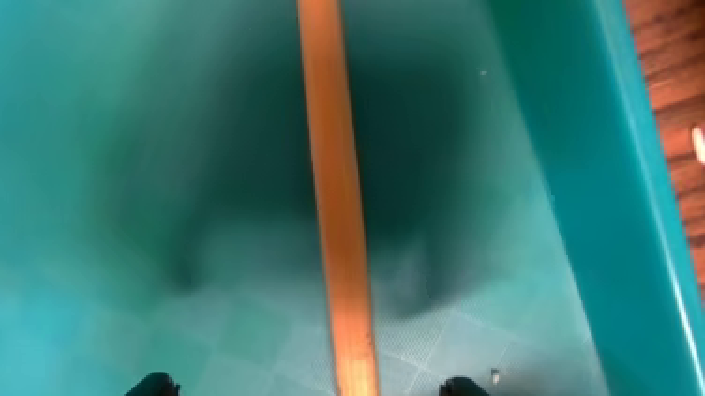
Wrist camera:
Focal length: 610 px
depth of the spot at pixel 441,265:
11 cm.
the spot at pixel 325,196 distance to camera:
11 cm.
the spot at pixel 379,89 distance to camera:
10 cm.
